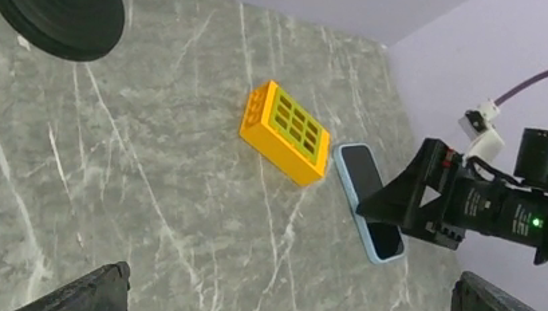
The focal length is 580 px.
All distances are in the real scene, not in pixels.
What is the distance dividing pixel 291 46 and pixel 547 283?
49.5 centimetres

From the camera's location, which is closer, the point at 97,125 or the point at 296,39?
the point at 97,125

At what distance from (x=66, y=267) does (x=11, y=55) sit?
159 millimetres

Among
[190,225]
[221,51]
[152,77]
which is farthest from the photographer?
[221,51]

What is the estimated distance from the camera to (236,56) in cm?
63.7

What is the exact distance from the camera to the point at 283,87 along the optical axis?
68.1 centimetres

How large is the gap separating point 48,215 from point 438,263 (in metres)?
0.565

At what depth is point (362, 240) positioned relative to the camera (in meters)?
0.679

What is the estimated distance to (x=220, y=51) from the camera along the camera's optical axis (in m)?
0.619

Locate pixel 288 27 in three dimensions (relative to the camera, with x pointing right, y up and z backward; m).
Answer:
(0.020, 0.158, -0.739)

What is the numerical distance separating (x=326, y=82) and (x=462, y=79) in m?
0.257

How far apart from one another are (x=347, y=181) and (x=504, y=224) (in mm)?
192

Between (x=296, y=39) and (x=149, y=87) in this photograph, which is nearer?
(x=149, y=87)

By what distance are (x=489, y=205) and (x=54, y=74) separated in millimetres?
431

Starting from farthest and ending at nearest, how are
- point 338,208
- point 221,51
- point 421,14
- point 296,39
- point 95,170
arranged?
point 421,14 → point 296,39 → point 338,208 → point 221,51 → point 95,170

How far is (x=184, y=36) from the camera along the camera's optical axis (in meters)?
0.585

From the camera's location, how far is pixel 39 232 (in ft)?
1.298

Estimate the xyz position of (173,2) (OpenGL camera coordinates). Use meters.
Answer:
(-0.098, 0.150, -0.595)

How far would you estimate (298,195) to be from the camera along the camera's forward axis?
622 mm

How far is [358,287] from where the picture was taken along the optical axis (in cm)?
63.8

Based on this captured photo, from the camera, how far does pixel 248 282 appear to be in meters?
0.519

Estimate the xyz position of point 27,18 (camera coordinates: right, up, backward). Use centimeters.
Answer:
(-17.9, 9.9, -44.4)

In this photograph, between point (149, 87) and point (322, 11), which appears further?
point (322, 11)
